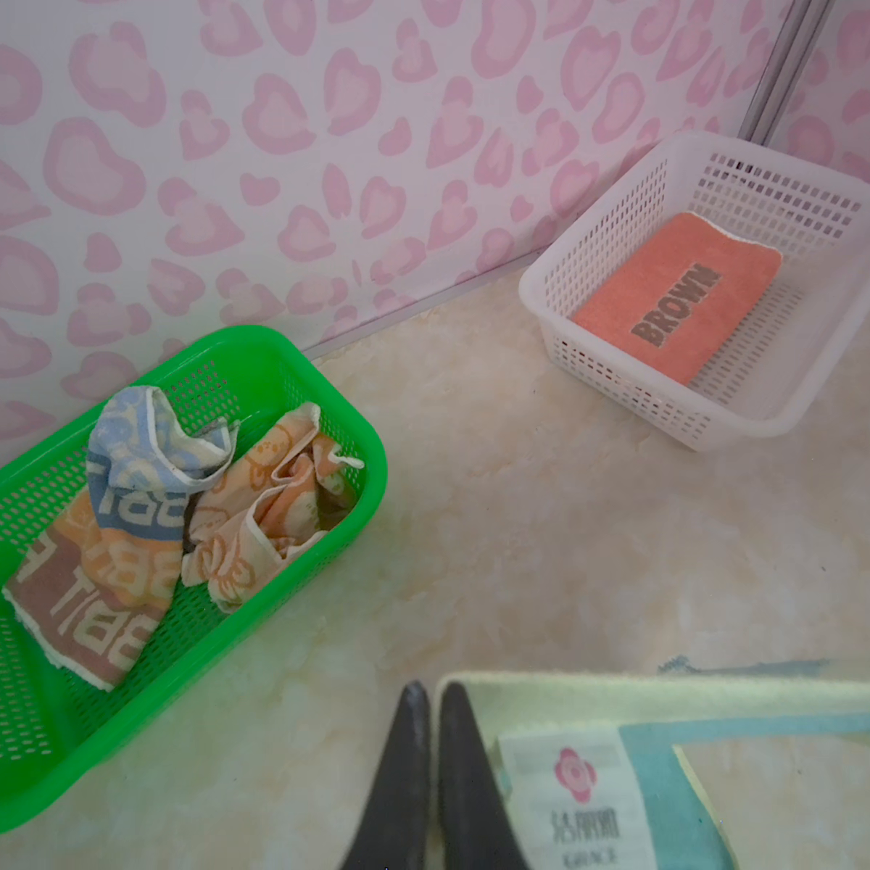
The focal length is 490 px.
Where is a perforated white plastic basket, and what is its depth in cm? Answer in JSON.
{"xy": [841, 228], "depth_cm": 53.3}
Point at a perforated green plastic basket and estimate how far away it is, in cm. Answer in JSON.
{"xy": [9, 726], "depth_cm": 37.7}
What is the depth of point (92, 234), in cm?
43.6
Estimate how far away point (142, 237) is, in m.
0.46
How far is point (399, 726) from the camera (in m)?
0.08
